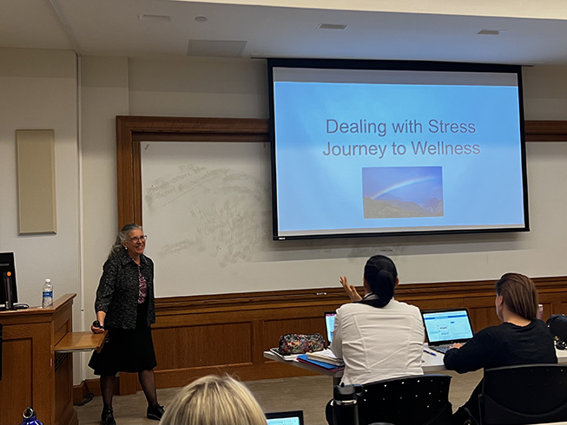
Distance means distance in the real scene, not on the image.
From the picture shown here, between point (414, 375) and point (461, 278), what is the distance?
3.54m

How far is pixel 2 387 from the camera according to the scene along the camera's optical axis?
12.1 feet

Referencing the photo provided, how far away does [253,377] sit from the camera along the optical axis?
5769mm

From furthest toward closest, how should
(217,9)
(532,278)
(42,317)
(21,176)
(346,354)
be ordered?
(532,278), (21,176), (217,9), (42,317), (346,354)

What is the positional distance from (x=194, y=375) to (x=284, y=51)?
310 cm

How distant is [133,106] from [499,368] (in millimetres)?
4218

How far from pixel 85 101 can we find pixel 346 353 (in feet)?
12.4

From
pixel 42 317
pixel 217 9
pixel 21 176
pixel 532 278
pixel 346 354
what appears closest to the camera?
pixel 346 354

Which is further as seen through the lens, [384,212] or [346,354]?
[384,212]

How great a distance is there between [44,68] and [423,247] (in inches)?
155

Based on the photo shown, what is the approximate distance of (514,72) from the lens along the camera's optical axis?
6.26 meters

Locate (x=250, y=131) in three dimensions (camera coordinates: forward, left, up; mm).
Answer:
(5860, 315, 778)

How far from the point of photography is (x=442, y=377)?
2.70m

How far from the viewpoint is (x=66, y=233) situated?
17.7 ft

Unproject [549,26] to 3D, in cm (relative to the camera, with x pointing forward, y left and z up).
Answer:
(502, -221, 155)

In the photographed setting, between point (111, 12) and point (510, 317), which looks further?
point (111, 12)

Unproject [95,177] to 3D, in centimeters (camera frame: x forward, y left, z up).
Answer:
(560, 171, 32)

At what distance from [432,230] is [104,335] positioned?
3369 millimetres

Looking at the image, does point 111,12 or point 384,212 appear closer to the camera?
point 111,12

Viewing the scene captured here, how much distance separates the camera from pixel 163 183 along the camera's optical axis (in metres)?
5.73

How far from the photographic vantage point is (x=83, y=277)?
219 inches

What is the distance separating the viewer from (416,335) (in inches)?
118

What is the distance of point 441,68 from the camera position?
6110 mm
